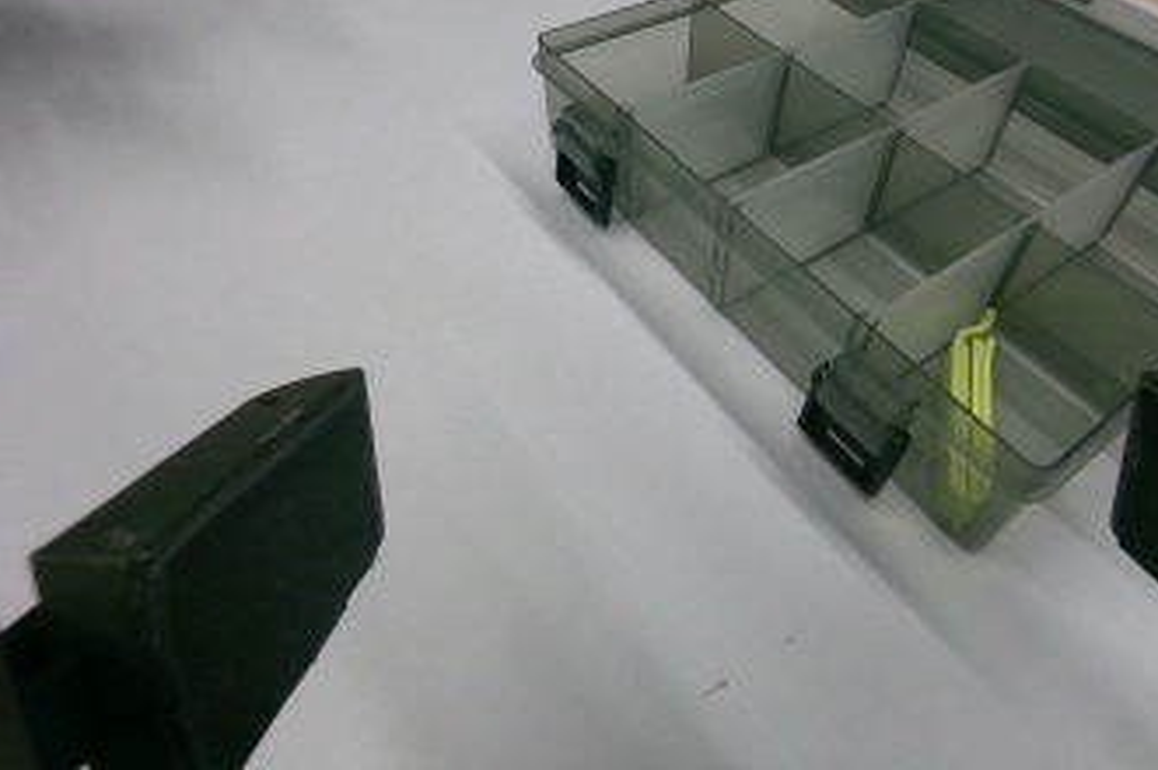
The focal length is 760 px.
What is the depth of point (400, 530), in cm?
17.6
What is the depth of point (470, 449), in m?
0.191
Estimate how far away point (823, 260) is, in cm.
24.0
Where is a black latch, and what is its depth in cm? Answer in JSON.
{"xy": [585, 166], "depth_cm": 22.8}
